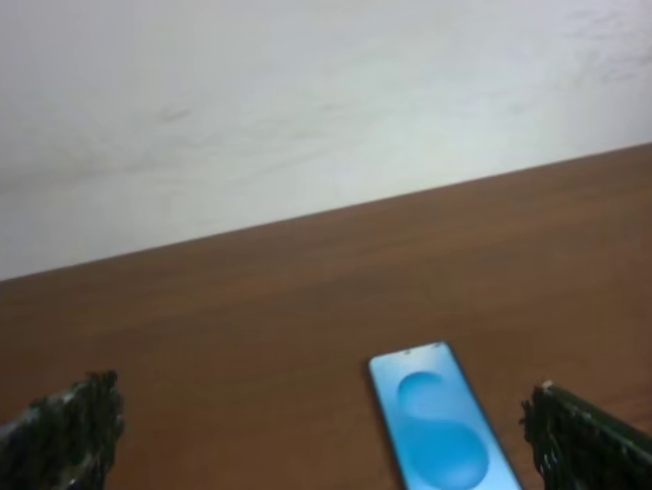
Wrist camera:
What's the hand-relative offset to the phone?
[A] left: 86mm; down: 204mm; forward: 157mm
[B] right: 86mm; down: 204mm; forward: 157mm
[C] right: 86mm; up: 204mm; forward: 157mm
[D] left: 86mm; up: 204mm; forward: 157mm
B
